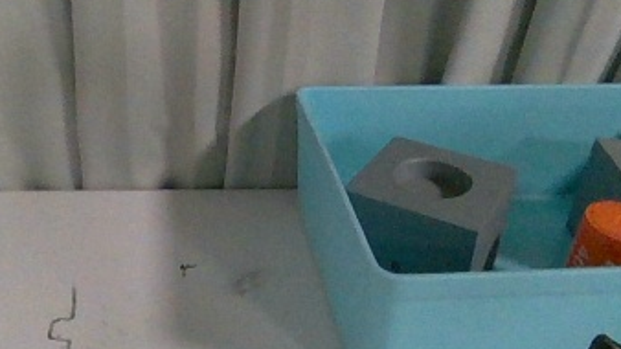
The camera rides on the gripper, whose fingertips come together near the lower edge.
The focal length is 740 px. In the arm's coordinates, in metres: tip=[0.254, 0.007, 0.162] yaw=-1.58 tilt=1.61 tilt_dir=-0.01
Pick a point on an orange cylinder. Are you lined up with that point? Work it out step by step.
Orange cylinder: pixel (620, 234)
Spot straight below the gripper: below the image
Gap right in the image ≈ 0.251 m
Gap up in the image ≈ 0.294 m
Image right, in the arm's axes = (cos(yaw), sin(yaw)) = (cos(-1.58), sin(-1.58)) = (-0.009, -1.000)
Image up, in the arm's axes = (-sin(yaw), cos(yaw)) = (1.000, -0.009)
Move = gap right × image right + gap up × image up = 0.251 × (-0.009, -1.000) + 0.294 × (1.000, -0.009) = (0.292, -0.254) m
Goal = tip + move = (0.254, 0.007) + (0.292, -0.254) = (0.546, -0.247) m
Distance to move = √(0.292² + (-0.254)²) = 0.387 m
Lined up (within 0.02 m)? 0.387 ≥ 0.02, so no
